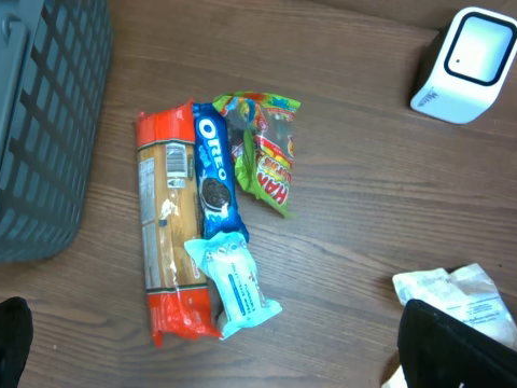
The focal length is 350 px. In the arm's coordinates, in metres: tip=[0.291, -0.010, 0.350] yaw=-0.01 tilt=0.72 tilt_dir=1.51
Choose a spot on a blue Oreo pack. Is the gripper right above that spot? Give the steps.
Blue Oreo pack: at (213, 165)
Going straight down, the gripper lands at: (197, 297)
Offset right in the image ≈ 0.018 m
Offset up in the image ≈ 0.162 m
Image right, in the arm's axes = (cos(yaw), sin(yaw)) = (cos(-0.01), sin(-0.01)) = (1.000, -0.010)
Image up, in the arm's axes = (-sin(yaw), cos(yaw)) = (0.010, 1.000)
Move = offset right × image right + offset up × image up = 0.018 × (1.000, -0.010) + 0.162 × (0.010, 1.000) = (0.020, 0.162) m
Target = tip + move = (0.291, -0.010) + (0.020, 0.162) = (0.311, 0.152) m
Distance to move = √(0.020² + 0.162²) = 0.163 m
Lined up (within 0.02 m)? 0.163 ≥ 0.02, so no
